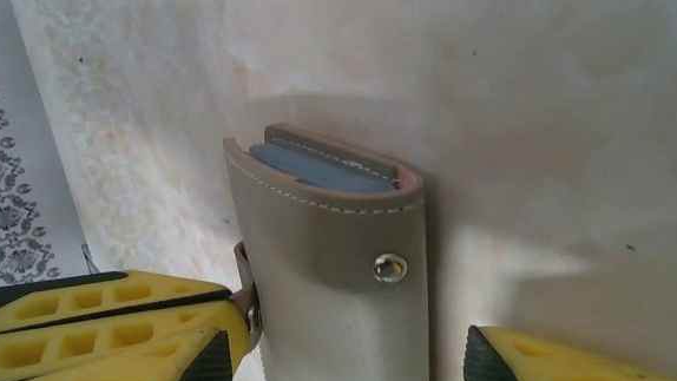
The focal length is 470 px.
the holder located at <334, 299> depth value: 10.0 centimetres
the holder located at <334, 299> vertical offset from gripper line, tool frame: 0.5 centimetres up
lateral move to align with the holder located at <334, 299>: 0.3 centimetres to the left
